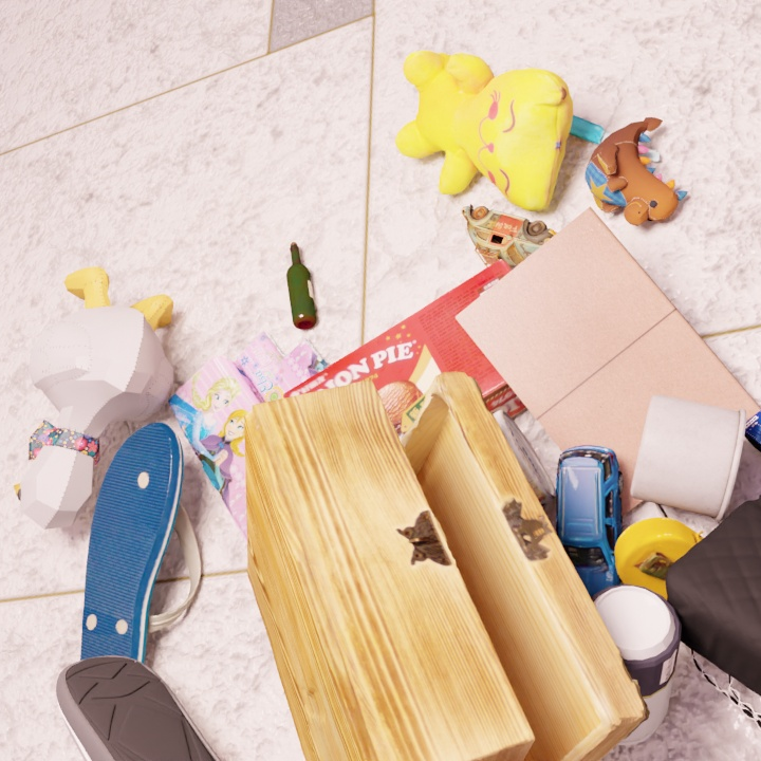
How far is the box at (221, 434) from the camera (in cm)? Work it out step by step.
Edges: (309, 342), (227, 509)
Real span: about 18.0 cm
Span in pixels = sqrt((309 - 227)^2 + (509 - 342)^2) = 186 px
Focal length: about 970 px
Distance = focal length * real span / span in pixels = 970 * 18.0 / 186 = 93.9 cm
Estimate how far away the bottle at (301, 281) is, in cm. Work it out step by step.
Edges: (295, 243), (307, 330)
Real span: about 9.1 cm
Span in pixels = sqrt((307 - 295)^2 + (330 - 243)^2) = 88 px
Distance = focal length * real span / span in pixels = 970 * 9.1 / 88 = 100.3 cm
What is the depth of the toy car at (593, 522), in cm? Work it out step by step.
Edges: (592, 445), (592, 598)
Real span: about 11.8 cm
Span in pixels = 598 - 445 = 153 px
Distance = focal length * real span / span in pixels = 970 * 11.8 / 153 = 74.8 cm
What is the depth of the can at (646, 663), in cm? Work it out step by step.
Edges: (619, 585), (648, 738)
Real span: about 10.8 cm
Span in pixels = sqrt((648 - 619)^2 + (738 - 585)^2) = 156 px
Distance = focal length * real span / span in pixels = 970 * 10.8 / 156 = 67.2 cm
